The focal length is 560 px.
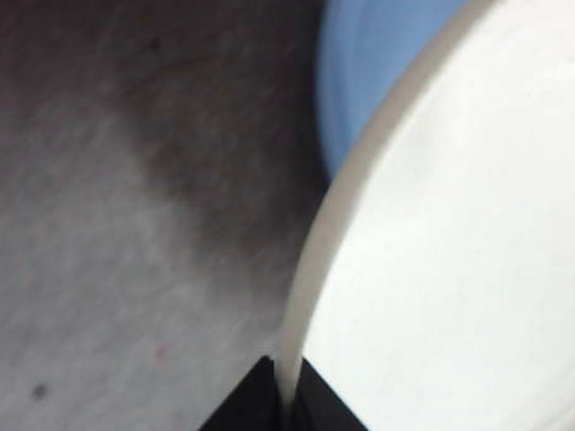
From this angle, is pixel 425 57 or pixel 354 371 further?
pixel 354 371

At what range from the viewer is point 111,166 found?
19.2cm

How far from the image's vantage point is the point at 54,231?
187 mm

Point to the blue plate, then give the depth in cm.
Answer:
[399, 24], 23.5 cm

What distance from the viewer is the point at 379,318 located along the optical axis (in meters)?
0.146

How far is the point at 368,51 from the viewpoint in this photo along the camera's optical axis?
230 mm

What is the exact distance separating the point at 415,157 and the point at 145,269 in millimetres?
118

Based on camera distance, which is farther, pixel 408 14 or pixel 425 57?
pixel 408 14

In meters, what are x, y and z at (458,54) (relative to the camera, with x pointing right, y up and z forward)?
(0.028, 0.026, 0.094)

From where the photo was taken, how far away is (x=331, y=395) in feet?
0.330

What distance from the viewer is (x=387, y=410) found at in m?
0.161

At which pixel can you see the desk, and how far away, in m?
[38,224], 0.184 m

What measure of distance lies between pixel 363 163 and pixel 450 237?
0.063 metres

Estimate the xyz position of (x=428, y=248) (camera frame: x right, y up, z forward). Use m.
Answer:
(0.036, -0.009, 0.145)

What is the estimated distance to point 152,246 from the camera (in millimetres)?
206

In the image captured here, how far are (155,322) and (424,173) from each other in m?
0.126

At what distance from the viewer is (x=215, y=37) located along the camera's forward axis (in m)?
0.203

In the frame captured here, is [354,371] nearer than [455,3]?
Yes
